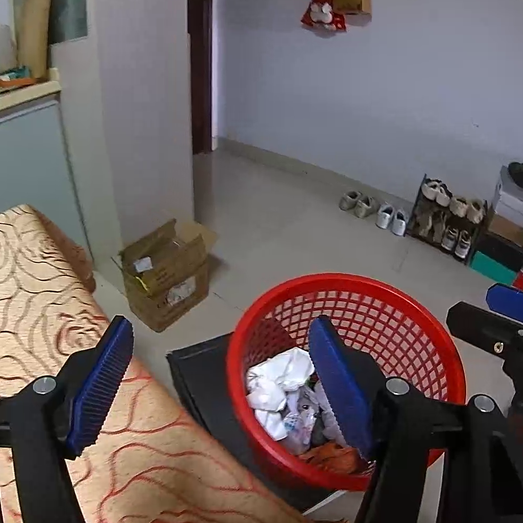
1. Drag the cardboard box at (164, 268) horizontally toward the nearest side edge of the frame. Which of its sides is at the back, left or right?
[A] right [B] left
A
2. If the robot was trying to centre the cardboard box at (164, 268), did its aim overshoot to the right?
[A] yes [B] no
A
